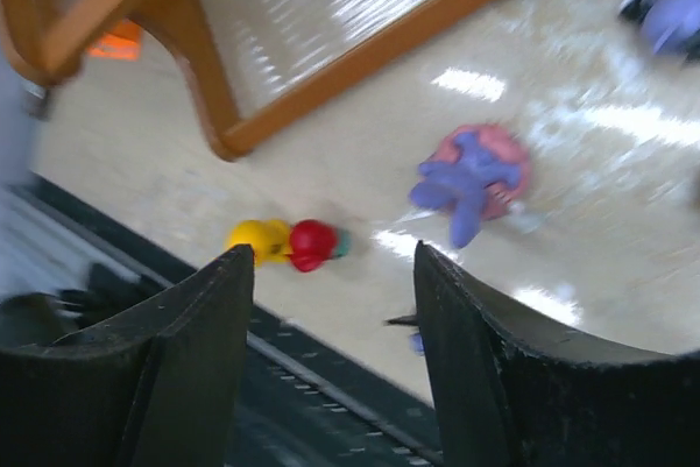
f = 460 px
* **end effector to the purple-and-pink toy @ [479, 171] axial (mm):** 98
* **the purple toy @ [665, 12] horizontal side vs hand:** right
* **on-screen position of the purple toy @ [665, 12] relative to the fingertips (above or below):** above
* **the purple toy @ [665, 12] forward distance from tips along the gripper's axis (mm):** 124
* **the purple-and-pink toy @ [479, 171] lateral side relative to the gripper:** right
